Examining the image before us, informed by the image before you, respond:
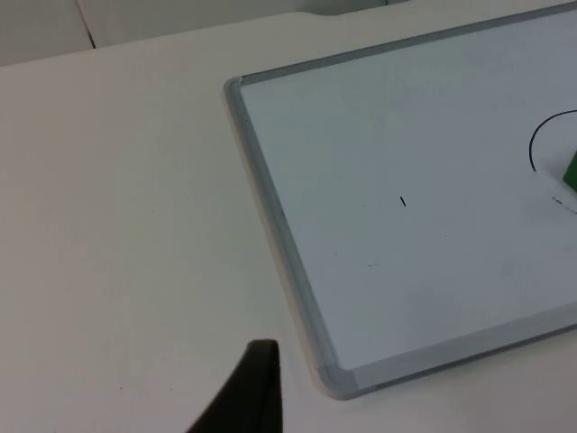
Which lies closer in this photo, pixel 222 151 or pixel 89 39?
pixel 222 151

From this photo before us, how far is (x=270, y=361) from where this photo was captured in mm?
107

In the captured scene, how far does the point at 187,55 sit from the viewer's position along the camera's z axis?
2.232 ft

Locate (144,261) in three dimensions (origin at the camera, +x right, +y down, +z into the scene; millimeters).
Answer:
(-128, 30, 481)

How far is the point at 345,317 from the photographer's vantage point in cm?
43.1

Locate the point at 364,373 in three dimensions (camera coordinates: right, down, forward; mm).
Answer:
(52, 107, 401)

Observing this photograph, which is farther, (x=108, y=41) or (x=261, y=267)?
(x=108, y=41)

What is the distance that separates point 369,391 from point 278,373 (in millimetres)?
306

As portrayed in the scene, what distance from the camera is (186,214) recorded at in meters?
0.513

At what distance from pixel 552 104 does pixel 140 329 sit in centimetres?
46.1

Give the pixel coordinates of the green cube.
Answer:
(570, 172)

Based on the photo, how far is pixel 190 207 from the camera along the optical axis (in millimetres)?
518

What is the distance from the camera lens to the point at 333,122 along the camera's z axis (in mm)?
579

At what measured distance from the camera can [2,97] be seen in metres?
0.645

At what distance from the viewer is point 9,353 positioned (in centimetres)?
43.0

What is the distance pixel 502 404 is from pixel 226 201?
287 mm

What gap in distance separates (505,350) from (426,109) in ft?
0.904
